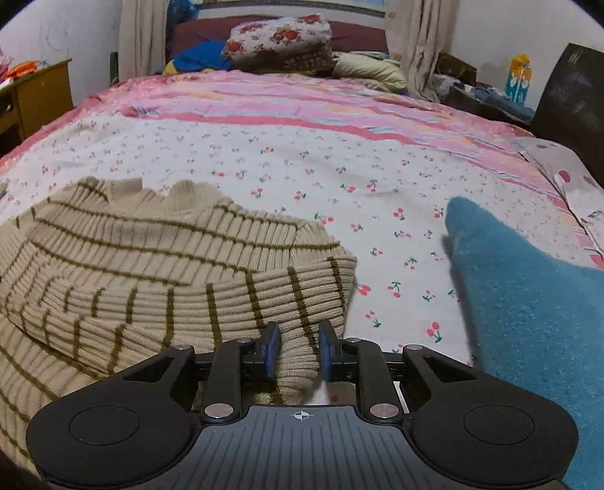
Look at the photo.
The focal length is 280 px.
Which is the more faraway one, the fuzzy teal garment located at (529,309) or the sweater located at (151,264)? the sweater
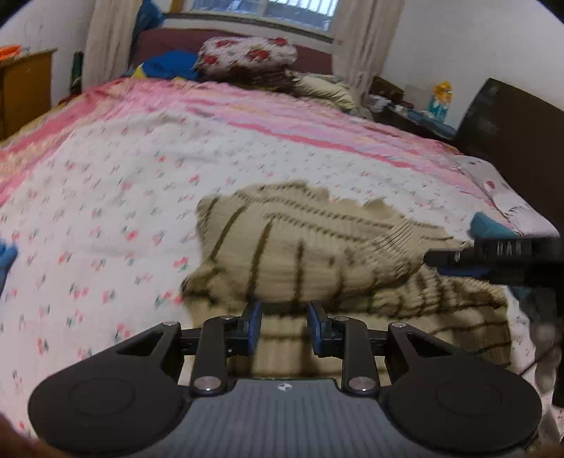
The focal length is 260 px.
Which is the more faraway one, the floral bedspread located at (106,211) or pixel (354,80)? pixel (354,80)
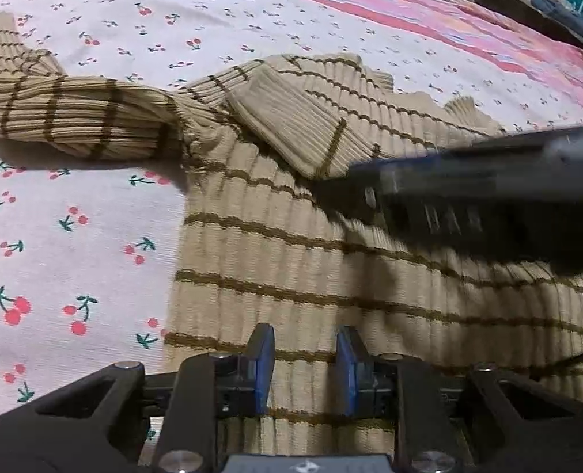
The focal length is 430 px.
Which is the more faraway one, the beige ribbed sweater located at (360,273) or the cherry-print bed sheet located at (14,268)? the beige ribbed sweater
